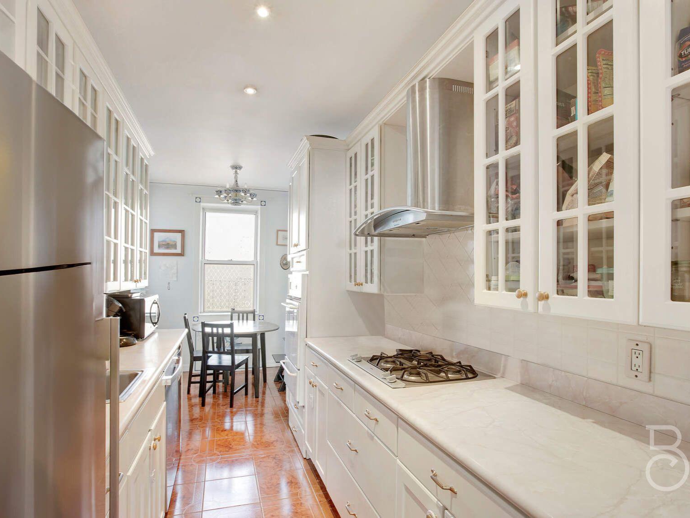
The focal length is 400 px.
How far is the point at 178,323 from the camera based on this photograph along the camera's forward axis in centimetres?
567

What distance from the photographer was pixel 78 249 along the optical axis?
568 mm

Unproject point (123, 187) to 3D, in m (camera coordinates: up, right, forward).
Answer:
(0.51, -1.58, 2.84)

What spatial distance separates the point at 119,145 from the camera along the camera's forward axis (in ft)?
8.99

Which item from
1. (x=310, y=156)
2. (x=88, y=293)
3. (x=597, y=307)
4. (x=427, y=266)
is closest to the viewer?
(x=88, y=293)

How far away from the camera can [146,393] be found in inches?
65.3

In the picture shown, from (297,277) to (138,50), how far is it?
76.5 inches

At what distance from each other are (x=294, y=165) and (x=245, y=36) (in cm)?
170

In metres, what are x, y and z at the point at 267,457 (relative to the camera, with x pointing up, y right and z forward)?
(-1.54, -0.60, 3.12)

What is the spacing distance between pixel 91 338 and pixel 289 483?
252 centimetres

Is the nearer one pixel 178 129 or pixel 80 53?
pixel 80 53

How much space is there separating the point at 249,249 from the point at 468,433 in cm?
527

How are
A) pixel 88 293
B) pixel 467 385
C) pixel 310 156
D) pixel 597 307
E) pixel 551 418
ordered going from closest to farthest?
pixel 88 293, pixel 597 307, pixel 551 418, pixel 467 385, pixel 310 156

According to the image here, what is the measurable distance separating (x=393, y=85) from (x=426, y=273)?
127 centimetres

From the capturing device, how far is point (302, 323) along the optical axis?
3.14 meters

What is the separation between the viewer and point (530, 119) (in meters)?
1.29

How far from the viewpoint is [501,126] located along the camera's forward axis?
1454mm

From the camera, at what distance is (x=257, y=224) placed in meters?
6.12

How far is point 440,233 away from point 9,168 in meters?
2.16

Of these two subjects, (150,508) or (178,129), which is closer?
(150,508)

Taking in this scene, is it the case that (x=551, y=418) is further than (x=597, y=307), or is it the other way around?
(x=551, y=418)

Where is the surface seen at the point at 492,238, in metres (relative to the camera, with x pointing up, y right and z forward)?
(0.08, 0.55, 1.50)

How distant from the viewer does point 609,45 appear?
106 centimetres
